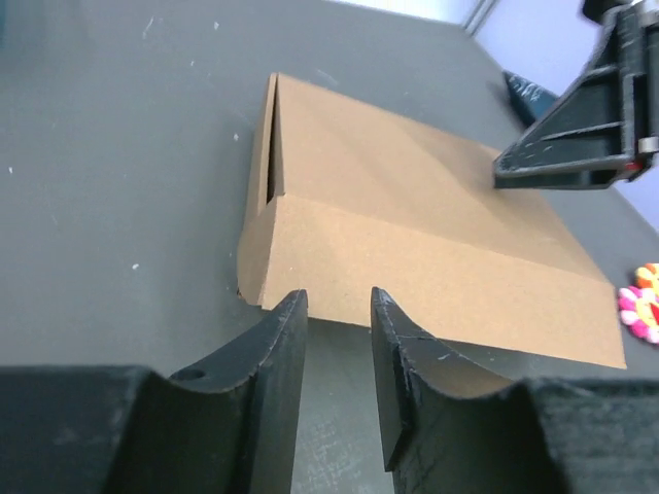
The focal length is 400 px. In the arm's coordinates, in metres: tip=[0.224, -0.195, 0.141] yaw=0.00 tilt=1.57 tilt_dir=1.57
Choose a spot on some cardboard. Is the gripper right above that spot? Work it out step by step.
Cardboard: pixel (367, 198)
Spot straight below the gripper: (257, 406)
Error right in the picture ~ 0.029 m
Error up in the picture ~ 0.094 m
Picture right, in the arm's axes = (cos(yaw), sin(yaw)) = (cos(0.00), sin(0.00)) = (1.000, 0.000)
Picture up, in the arm's axes = (-sin(yaw), cos(yaw)) = (0.000, 1.000)
Move = error right * picture right + error up * picture up = 0.029 * (1.000, 0.000) + 0.094 * (0.000, 1.000) = (0.029, 0.094) m
Target = tip + move = (0.224, -0.195) + (0.029, 0.094) = (0.253, -0.101) m
Distance to move = sqrt(0.029**2 + 0.094**2) = 0.098 m
Lined up (within 0.02 m)? 0.098 >= 0.02, so no
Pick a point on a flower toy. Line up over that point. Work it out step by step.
Flower toy: pixel (639, 303)
Spot straight below the gripper: (257, 406)
Error right in the picture ~ 0.405 m
Error up in the picture ~ 0.161 m
Picture right, in the arm's axes = (cos(yaw), sin(yaw)) = (cos(0.00), sin(0.00)) = (1.000, 0.000)
Picture up, in the arm's axes = (-sin(yaw), cos(yaw)) = (0.000, 1.000)
Move = error right * picture right + error up * picture up = 0.405 * (1.000, 0.000) + 0.161 * (0.000, 1.000) = (0.405, 0.161) m
Target = tip + move = (0.224, -0.195) + (0.405, 0.161) = (0.629, -0.034) m
Distance to move = sqrt(0.405**2 + 0.161**2) = 0.436 m
Lined up already (within 0.02 m)? 0.436 >= 0.02, so no
